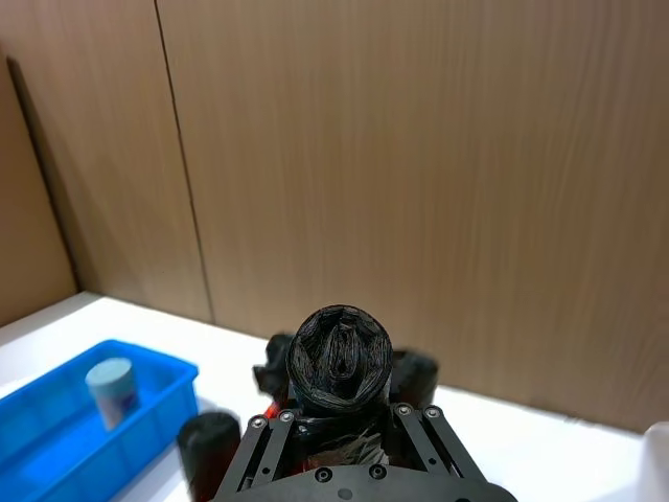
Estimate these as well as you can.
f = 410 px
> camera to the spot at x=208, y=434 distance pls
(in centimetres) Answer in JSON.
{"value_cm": 28.3}
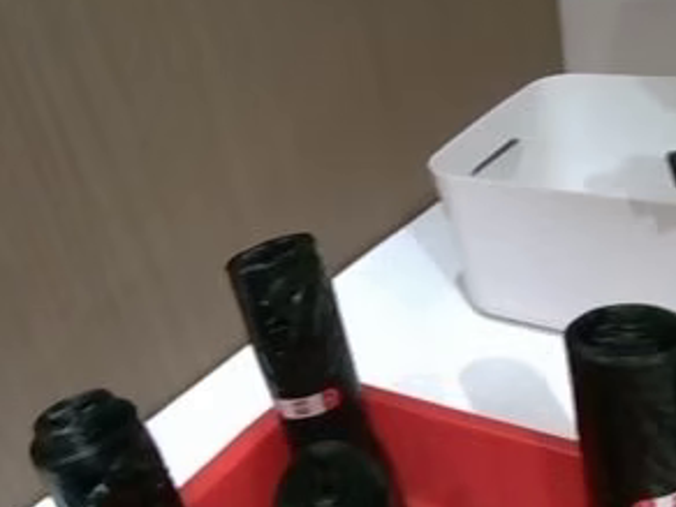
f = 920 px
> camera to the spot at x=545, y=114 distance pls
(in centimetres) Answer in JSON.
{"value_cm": 71.4}
